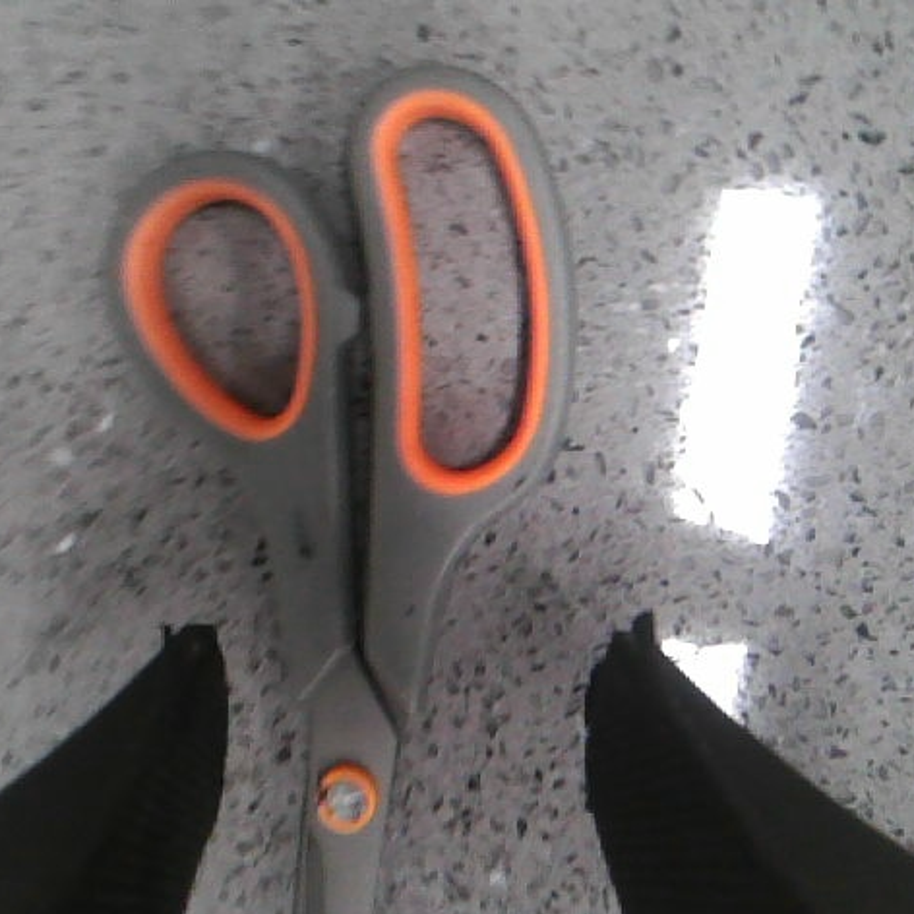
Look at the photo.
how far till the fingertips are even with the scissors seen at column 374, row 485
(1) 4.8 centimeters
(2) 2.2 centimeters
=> 1
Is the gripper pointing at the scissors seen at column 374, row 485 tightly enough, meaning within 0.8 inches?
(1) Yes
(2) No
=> 1
